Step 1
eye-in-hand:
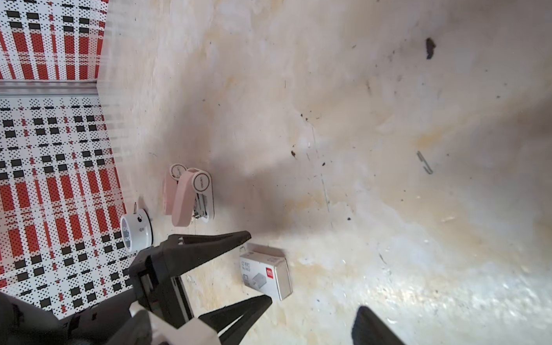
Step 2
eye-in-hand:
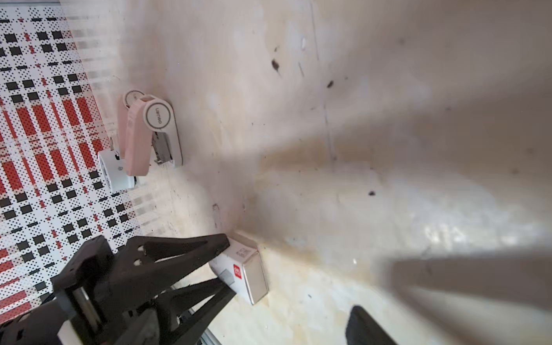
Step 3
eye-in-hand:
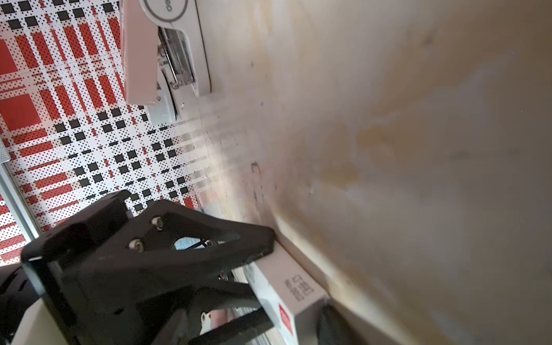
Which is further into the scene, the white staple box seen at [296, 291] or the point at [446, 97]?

The white staple box seen at [296, 291].

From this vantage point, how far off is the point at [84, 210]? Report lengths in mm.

~132 millimetres.

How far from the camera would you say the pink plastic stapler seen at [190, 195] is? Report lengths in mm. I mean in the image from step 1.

~302 millimetres.

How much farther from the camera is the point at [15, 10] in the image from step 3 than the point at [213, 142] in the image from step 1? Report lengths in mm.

249 millimetres.

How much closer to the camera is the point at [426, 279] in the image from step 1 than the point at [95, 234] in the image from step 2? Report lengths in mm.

560 millimetres.

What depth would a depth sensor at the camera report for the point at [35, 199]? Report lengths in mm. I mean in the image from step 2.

~630 millimetres.

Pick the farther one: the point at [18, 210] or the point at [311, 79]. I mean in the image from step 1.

The point at [18, 210].

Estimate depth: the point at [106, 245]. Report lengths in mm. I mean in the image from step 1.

~758 millimetres.

